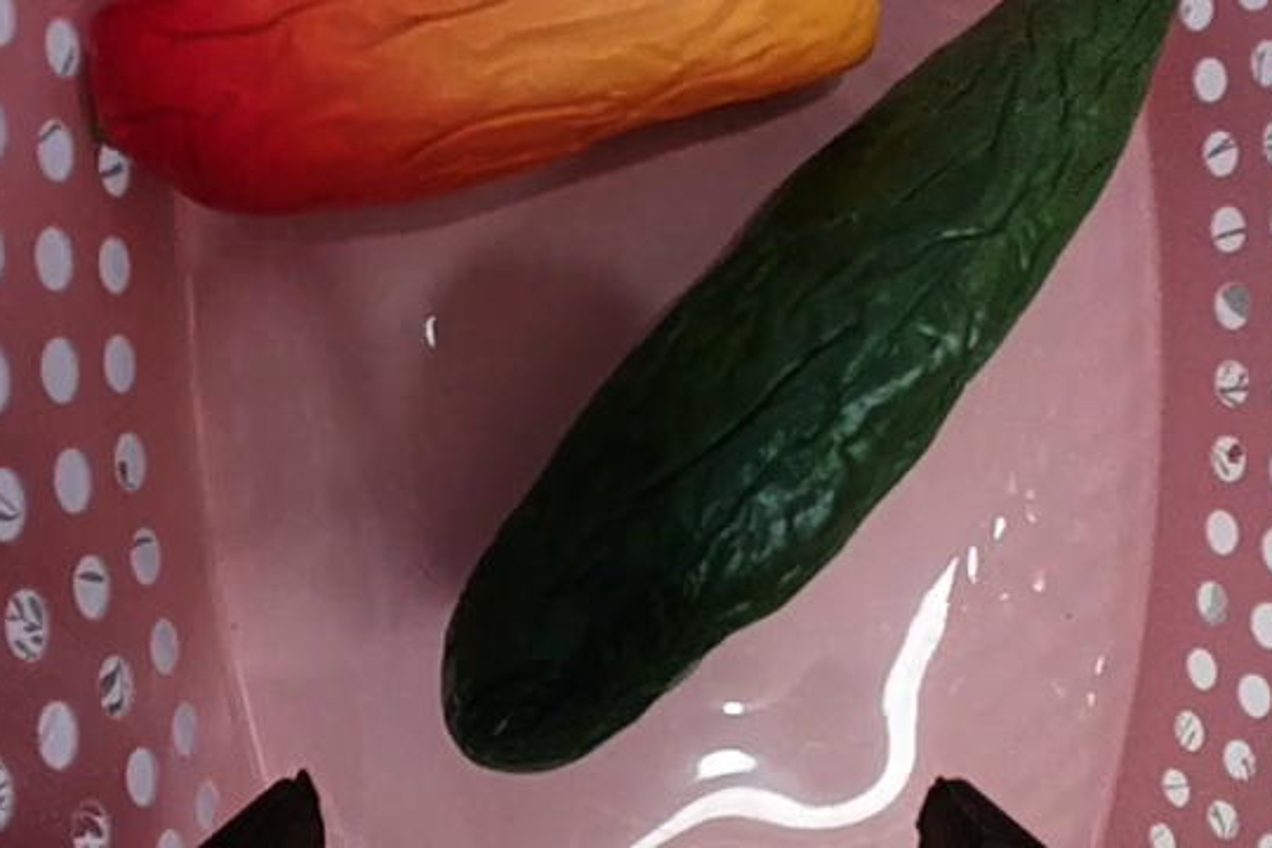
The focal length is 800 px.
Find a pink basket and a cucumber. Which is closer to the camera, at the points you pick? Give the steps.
Pink basket: at (199, 458), depth ≈ 12.7 cm
Cucumber: at (802, 375), depth ≈ 9.7 cm
Compare the depths: 9.7 < 12.7
Answer: cucumber
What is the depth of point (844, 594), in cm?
14.3
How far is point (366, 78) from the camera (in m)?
0.084
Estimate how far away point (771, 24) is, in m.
0.096
